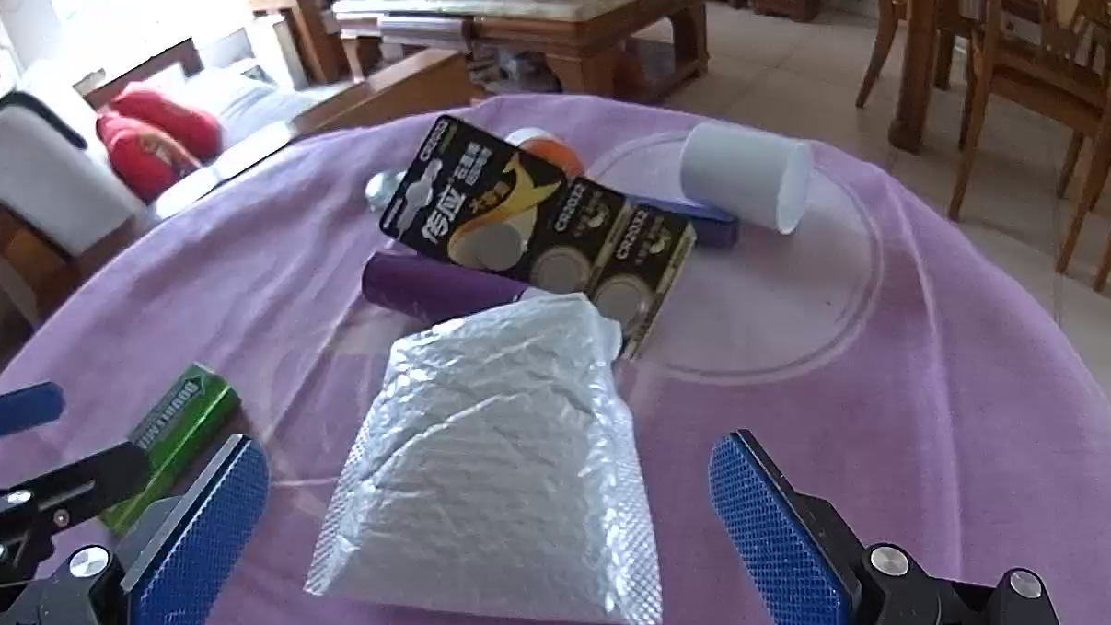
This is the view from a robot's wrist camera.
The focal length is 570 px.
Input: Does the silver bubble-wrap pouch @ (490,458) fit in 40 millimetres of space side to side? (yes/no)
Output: No
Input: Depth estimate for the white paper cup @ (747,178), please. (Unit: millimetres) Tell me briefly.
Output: Somewhere near 222 millimetres.
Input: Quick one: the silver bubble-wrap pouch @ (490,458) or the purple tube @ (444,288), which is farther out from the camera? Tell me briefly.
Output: Farther: the purple tube
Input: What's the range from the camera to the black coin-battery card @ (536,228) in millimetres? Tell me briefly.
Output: I'd estimate 229 millimetres.
